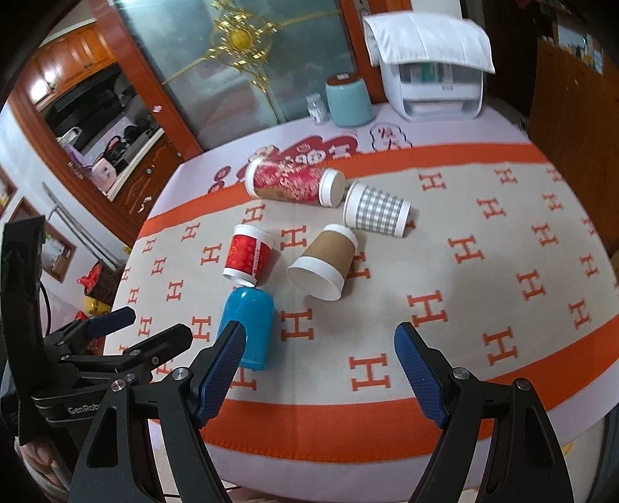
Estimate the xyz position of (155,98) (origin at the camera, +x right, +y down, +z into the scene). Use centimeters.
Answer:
(-56.5, -57.5, 50.8)

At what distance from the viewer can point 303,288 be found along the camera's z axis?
0.340m

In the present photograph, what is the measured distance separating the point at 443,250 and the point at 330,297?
0.595 ft

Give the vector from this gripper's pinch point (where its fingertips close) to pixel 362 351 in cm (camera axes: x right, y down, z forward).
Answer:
(5.2, 7.1, 15.4)

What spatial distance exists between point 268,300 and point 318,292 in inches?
2.76

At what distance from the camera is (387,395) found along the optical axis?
0.247 m

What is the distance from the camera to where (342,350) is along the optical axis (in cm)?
29.0

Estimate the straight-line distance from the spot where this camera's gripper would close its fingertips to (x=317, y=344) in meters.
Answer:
0.186

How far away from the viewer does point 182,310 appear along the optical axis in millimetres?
391

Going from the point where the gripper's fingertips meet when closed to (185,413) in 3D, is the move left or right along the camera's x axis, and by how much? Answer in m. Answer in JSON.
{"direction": "left", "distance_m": 0.045}

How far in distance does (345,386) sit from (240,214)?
1.277 ft

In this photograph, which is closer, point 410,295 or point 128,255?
point 410,295

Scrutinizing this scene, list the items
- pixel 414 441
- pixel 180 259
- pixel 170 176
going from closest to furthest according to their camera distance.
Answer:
pixel 414 441, pixel 180 259, pixel 170 176

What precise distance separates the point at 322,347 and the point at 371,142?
460mm

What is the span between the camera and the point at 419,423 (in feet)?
0.713

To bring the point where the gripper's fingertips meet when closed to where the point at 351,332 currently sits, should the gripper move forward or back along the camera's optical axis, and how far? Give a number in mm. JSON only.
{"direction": "forward", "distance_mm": 170}

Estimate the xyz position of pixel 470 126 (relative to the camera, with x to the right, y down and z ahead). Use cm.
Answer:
(40.1, -37.2, 45.8)

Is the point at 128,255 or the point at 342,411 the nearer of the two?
the point at 342,411

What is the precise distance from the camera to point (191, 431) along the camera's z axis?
50 millimetres

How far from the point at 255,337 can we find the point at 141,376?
0.192 meters

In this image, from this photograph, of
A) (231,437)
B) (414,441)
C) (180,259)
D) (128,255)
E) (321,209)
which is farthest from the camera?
(128,255)

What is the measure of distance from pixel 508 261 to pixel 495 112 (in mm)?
581

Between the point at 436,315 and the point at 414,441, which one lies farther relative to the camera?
the point at 436,315

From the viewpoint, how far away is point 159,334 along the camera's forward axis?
130 mm

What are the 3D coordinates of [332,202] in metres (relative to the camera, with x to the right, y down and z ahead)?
(0.020, -0.106, 0.386)

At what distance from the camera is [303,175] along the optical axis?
1.239 feet

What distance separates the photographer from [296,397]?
0.892 feet
